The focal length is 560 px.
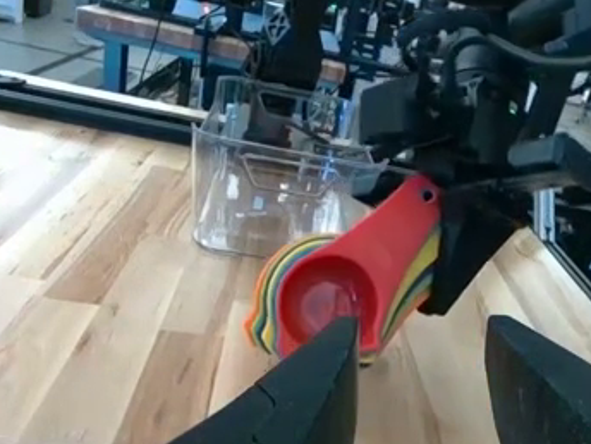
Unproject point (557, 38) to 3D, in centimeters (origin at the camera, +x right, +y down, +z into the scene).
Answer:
(15.0, -10.6, 30.5)

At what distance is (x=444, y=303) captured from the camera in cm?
33.2

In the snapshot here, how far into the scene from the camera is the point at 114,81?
1867 mm

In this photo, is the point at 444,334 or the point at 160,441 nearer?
the point at 160,441

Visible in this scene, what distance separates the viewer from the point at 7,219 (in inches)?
19.76

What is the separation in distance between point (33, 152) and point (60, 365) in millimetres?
364

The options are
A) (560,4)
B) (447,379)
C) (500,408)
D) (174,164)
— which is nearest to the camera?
(500,408)

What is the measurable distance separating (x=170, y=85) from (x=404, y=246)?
211.5cm

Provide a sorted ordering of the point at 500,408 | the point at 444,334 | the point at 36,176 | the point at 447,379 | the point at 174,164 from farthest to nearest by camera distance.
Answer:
the point at 174,164 > the point at 36,176 > the point at 444,334 > the point at 447,379 > the point at 500,408

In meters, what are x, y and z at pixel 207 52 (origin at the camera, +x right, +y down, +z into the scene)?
(-0.255, -0.505, 1.742)

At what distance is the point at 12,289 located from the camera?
41.2 centimetres

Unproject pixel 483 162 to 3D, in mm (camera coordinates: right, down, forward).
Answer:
(112, -35, 319)

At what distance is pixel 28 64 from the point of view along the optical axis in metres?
4.321

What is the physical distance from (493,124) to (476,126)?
0.011 metres

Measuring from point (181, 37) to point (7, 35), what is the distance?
13.021 feet

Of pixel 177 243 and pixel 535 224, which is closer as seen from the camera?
pixel 177 243

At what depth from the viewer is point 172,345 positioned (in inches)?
15.10

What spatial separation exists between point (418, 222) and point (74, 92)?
64.6 centimetres

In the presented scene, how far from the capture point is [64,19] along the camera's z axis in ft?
19.329

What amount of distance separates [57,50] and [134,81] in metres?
3.445

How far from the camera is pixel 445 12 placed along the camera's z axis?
1.150ft

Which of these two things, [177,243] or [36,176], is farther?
[36,176]

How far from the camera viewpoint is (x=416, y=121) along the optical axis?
31.4cm
